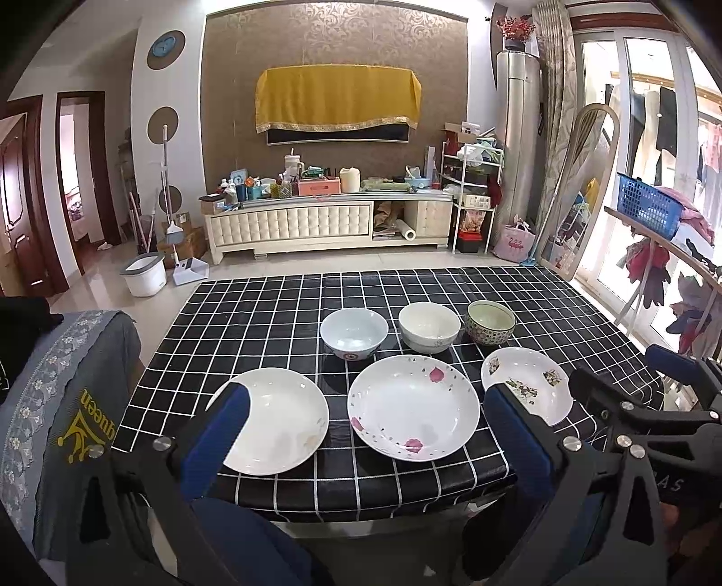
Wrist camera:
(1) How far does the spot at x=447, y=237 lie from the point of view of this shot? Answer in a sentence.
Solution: The estimated depth of the spot at x=447, y=237 from the camera is 1.99 meters.
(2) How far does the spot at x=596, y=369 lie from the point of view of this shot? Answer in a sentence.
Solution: The estimated depth of the spot at x=596, y=369 from the camera is 0.42 meters.
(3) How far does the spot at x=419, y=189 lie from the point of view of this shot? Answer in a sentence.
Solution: The estimated depth of the spot at x=419, y=189 from the camera is 1.85 meters.
